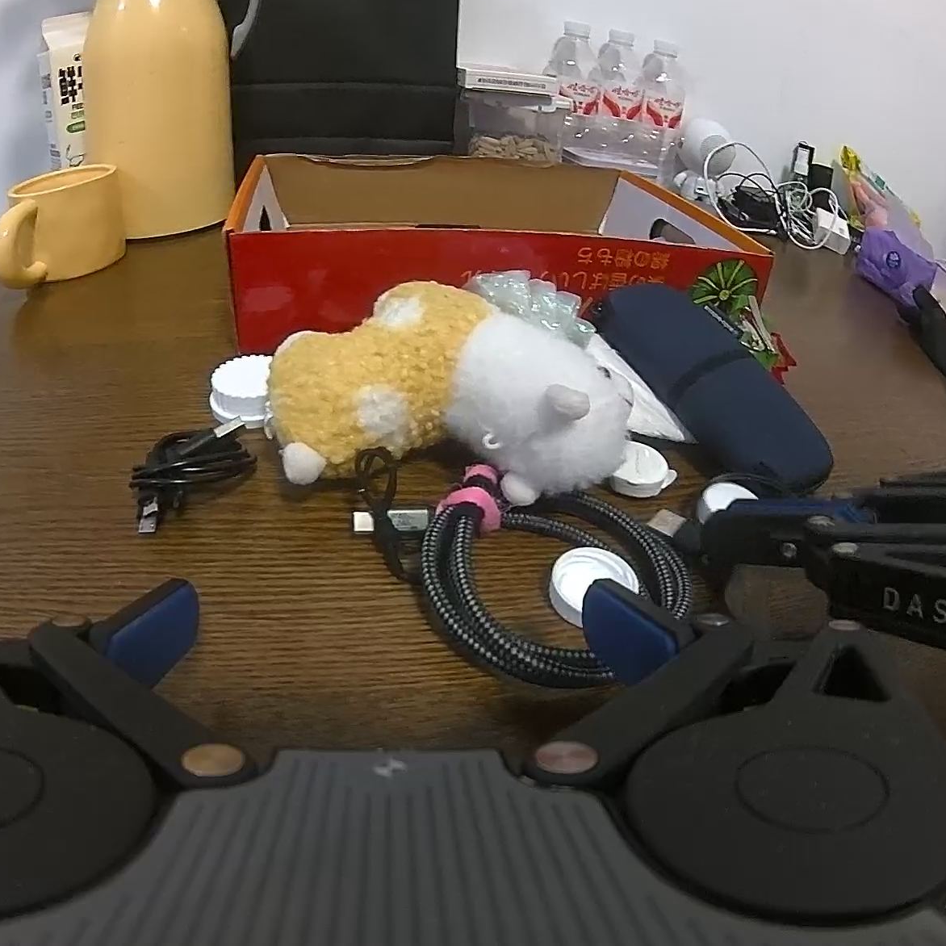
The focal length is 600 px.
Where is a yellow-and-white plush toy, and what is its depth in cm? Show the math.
Pixel: (437, 365)
Endpoints: (270, 374), (630, 407)
Span in pixels = √((630 − 270)² + (407 − 374)²) = 362 px
Physical span ≈ 13.0 cm
Distance from the camera = focal length × physical span / span in pixels = 600 × 13.0 / 362 = 21.5 cm
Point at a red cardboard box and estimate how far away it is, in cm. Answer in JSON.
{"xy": [321, 233], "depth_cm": 27.5}
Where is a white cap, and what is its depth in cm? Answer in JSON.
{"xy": [577, 568], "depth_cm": 19.3}
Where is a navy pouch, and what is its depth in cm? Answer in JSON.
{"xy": [684, 353], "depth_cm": 25.6}
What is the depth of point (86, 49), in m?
0.394
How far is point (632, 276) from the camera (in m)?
0.310
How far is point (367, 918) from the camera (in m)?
0.037
